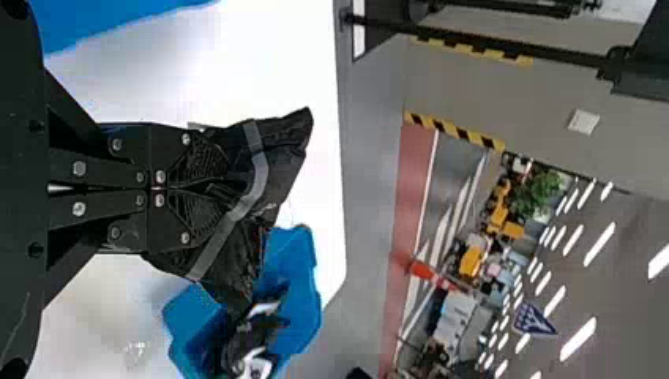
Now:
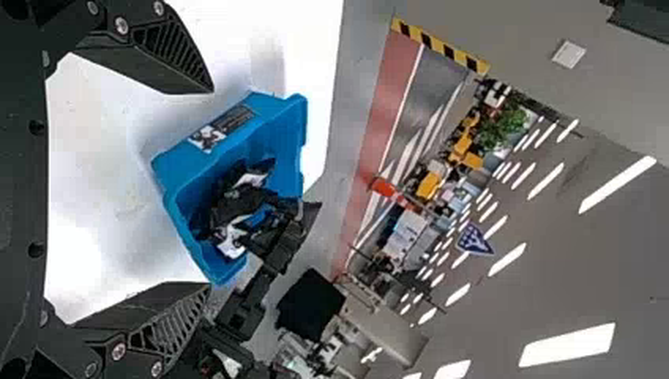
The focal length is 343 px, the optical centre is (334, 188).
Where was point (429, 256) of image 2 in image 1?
[487, 339]
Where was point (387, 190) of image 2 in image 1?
[426, 272]
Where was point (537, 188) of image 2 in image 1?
[591, 253]
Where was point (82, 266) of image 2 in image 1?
out of view
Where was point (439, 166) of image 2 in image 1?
[478, 240]
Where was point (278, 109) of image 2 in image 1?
[285, 240]
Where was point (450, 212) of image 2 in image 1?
[500, 286]
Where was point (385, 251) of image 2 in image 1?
[437, 338]
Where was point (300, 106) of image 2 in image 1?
[306, 235]
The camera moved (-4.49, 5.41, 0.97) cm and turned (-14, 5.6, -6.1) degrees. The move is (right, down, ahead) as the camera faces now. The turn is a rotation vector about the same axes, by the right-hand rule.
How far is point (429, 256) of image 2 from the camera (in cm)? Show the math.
Same point in image 1: (487, 339)
Lens distortion: small
Without the rotation = (487, 339) rotated by (14, -5.6, 6.1) degrees = (428, 255)
Shift in x = 428 − 429 = -1 px, too small to triangulate
Depth ≈ 1057.3 cm
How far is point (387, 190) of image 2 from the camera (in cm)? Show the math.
Same point in image 1: (426, 272)
Lens distortion: small
Without the rotation = (426, 272) rotated by (14, -5.6, 6.1) degrees = (384, 193)
Shift in x = 384 − 387 = -3 px, too small to triangulate
Depth ≈ 533.7 cm
